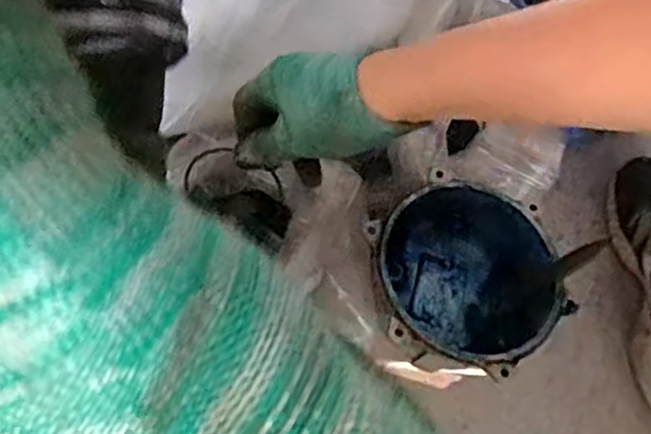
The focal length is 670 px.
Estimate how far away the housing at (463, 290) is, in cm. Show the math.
Endpoints: (378, 281), (563, 281)
True size ≈ 15.6 cm
Size in pixels = 563 - 378 = 185 px
Depth = focal length * true size / size in pixels = 670 * 15.6 / 185 = 56.5 cm
